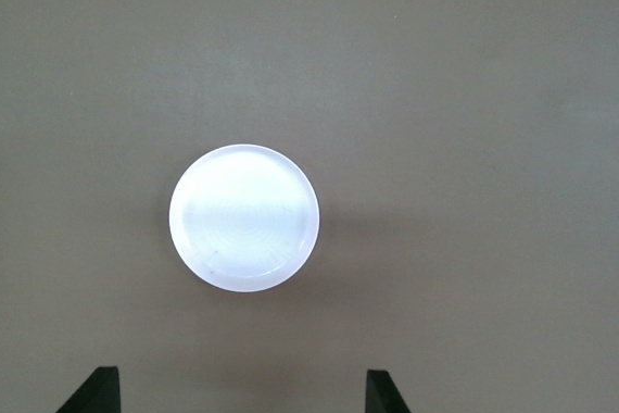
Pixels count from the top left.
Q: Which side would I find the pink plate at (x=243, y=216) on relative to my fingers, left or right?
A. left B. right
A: A.
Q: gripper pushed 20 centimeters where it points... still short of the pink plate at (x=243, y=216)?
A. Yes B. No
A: A.
